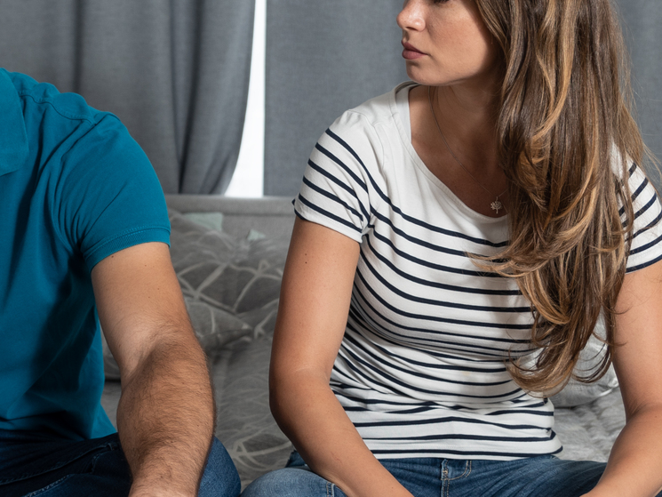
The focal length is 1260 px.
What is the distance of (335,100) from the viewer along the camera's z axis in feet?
9.52

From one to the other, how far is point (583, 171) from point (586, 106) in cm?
8

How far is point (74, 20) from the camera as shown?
2.87 metres

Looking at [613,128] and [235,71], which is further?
[235,71]

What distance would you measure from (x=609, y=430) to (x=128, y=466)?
0.93m

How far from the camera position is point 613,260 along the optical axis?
4.57ft

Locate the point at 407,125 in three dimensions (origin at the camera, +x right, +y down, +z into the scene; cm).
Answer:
(9, -14, 146)

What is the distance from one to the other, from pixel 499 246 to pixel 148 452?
0.49 metres

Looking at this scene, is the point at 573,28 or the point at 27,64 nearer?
the point at 573,28

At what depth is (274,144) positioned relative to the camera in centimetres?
292

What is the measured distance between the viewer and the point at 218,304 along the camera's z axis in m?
2.42

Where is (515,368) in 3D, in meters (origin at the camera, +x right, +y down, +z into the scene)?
(0.20, 0.13, 1.44)

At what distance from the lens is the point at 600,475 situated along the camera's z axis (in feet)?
4.40

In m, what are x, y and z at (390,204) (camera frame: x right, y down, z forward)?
(0.07, -0.05, 1.43)

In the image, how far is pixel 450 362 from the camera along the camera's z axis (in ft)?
4.82

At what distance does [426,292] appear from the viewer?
4.65 feet

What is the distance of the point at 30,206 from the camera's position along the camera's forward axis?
1.44 meters

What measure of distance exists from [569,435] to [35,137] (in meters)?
0.93

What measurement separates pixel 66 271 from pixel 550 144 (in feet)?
1.85

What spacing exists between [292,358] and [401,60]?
1685 millimetres

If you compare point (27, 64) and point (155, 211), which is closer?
point (155, 211)
